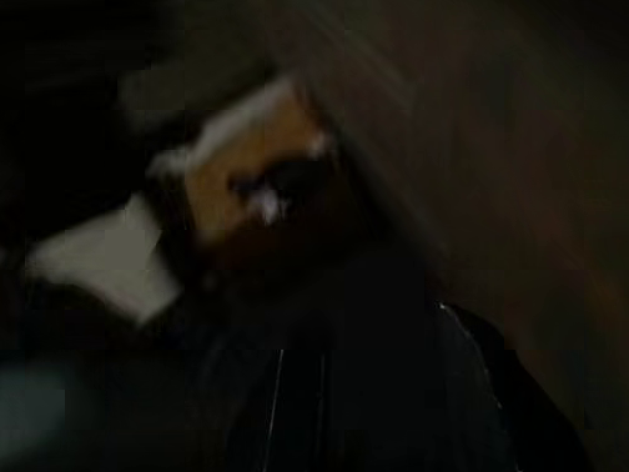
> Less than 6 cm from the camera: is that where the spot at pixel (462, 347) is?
no
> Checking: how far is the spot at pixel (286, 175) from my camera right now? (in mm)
871 mm or so.
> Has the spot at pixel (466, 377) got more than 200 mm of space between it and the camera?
no
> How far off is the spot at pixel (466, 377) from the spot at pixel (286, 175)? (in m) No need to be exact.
It's about 0.79 m.
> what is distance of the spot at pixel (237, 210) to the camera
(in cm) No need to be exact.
Around 90 cm.
